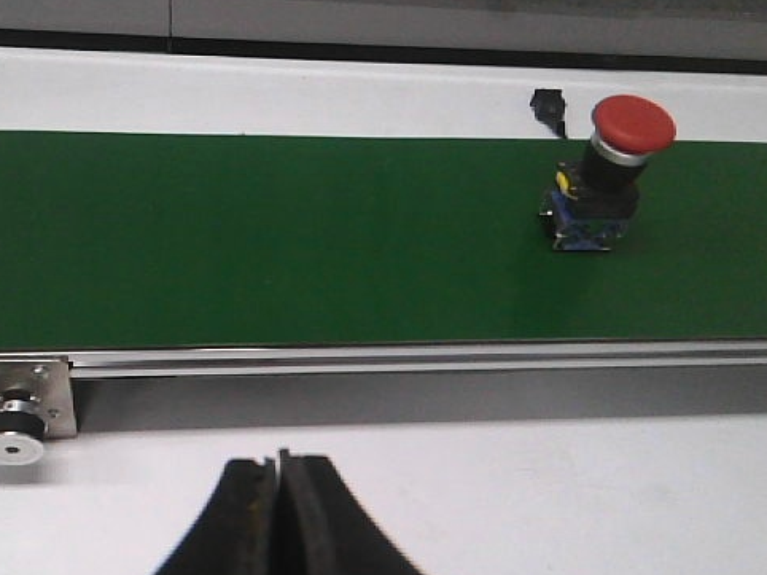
Which image direction, left or right, takes a centred tool toward the red button at column 638, row 126? Right
Should the operator aim the camera further left or right to frame the red button at column 638, row 126 in the middle? Right
